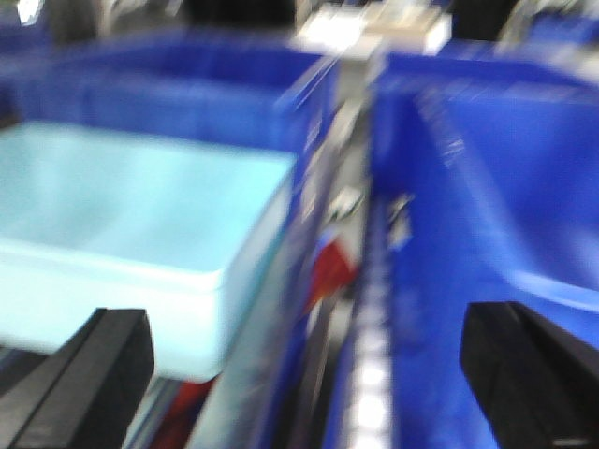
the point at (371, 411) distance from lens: 0.36 m.
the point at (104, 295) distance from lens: 0.31 m.
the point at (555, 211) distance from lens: 0.61 m.
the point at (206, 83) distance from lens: 0.91 m.
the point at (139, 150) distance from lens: 0.52 m.
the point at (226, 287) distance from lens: 0.31 m.
